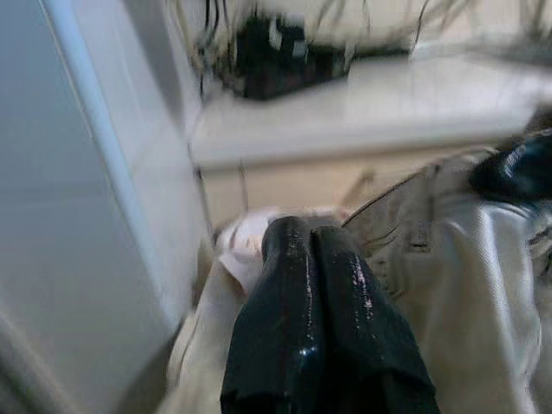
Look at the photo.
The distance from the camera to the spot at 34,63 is 19.4 cm.
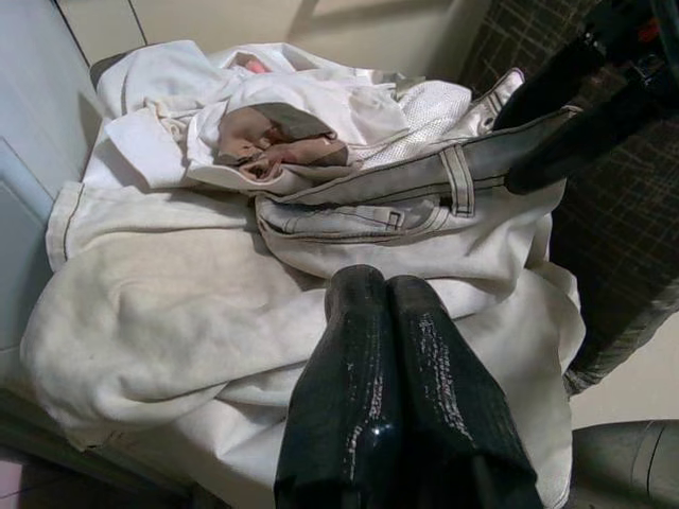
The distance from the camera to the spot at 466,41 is 54.4 cm.
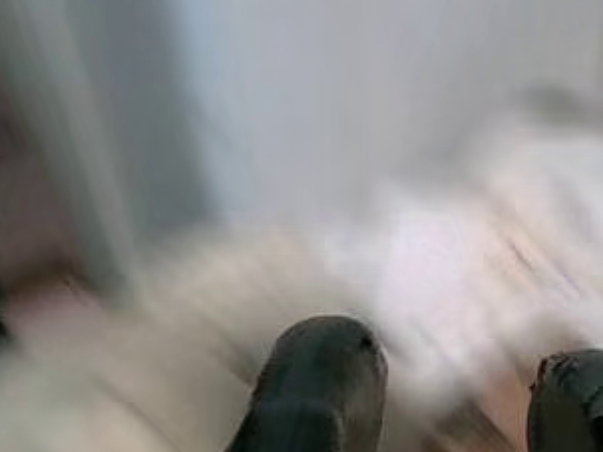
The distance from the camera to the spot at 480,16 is 33.6 cm.
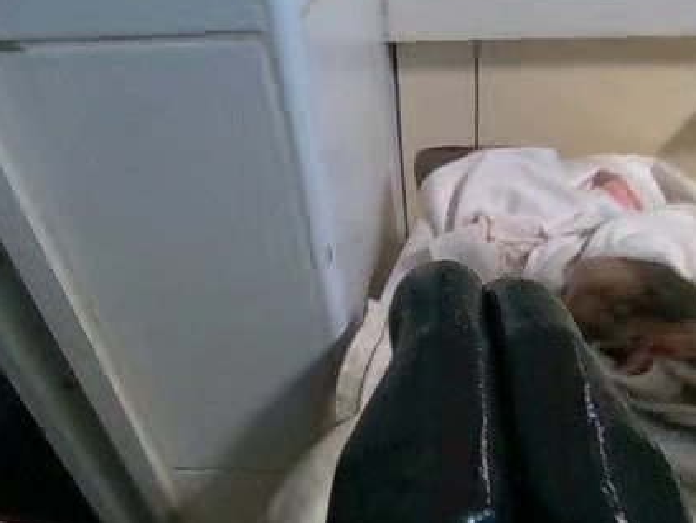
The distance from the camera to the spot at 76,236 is 31.5 cm.
